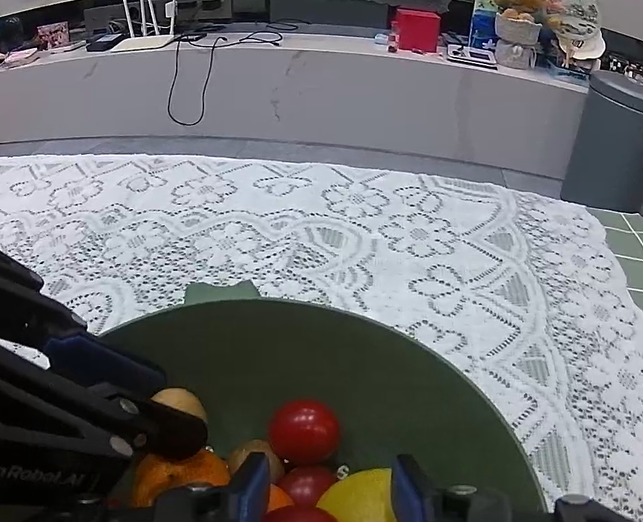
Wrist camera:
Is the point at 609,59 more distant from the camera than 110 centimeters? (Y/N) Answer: Y
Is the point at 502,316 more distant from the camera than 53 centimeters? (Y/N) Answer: N
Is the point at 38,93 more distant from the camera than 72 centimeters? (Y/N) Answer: Y
